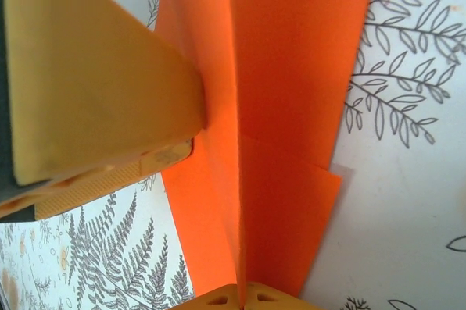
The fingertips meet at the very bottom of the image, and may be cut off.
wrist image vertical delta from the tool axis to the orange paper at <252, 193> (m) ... up by 0.03
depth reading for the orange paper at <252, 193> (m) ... 0.09
